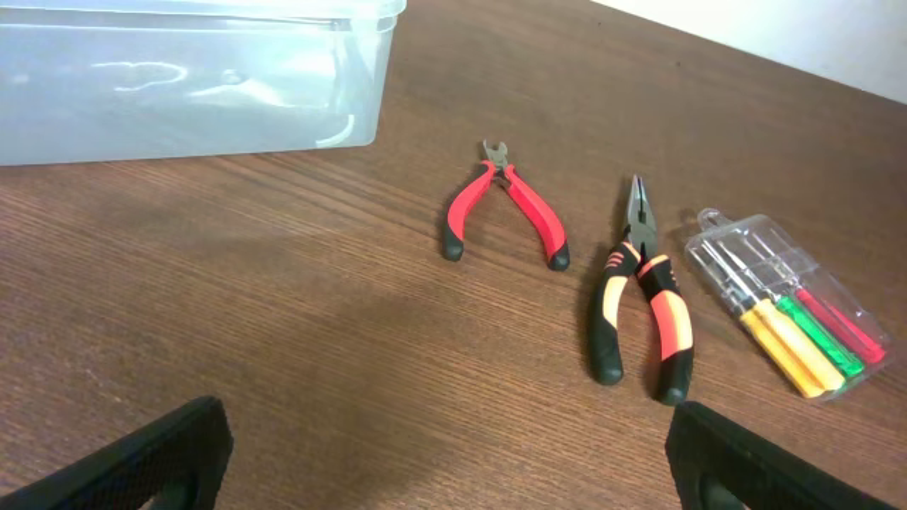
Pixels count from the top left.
Question: Is the pliers near <499, 170> the wrong answer to 'which is more to the right in this image, the pliers near <499, 170> or the screwdriver pack near <819, 335>?'
Answer: Yes

Question: Suppose something hits the screwdriver pack near <819, 335> on the side next to the pliers near <499, 170>. Does the screwdriver pack near <819, 335> move left or right in the image?
Answer: Right

